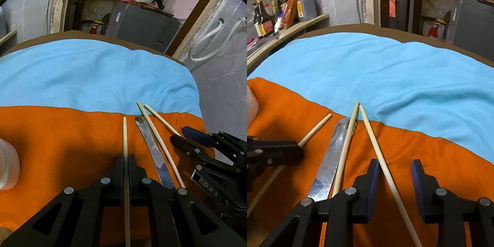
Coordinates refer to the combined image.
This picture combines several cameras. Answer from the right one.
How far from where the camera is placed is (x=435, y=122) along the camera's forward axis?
0.443 feet

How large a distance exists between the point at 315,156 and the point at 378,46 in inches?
6.85

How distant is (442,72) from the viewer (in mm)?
156

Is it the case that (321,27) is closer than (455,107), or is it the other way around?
(455,107)

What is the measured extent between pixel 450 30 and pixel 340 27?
896 millimetres

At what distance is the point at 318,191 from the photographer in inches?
4.45

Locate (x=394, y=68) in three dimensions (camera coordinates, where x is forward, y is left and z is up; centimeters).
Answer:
(17.4, -2.9, 6.9)

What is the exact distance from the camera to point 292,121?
0.530 feet

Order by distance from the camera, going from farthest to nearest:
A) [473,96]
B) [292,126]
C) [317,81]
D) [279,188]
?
1. [317,81]
2. [292,126]
3. [473,96]
4. [279,188]

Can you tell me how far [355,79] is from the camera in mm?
181

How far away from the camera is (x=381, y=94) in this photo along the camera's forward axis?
16.0 cm

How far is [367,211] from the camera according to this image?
0.07m

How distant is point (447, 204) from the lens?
0.201 ft

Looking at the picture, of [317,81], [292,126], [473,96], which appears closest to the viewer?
[473,96]

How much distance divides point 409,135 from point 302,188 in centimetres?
11.3

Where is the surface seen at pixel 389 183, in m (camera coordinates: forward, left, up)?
(0.111, -0.015, -0.048)

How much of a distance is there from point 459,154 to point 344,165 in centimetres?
10.6

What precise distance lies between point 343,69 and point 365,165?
0.14m

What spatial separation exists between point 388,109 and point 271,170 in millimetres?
143

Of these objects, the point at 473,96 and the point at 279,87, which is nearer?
the point at 473,96

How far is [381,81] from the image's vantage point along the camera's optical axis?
0.17 m

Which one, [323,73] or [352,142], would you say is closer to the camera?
[352,142]

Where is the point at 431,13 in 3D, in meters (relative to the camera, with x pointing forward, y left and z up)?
(1.228, -0.637, 1.273)
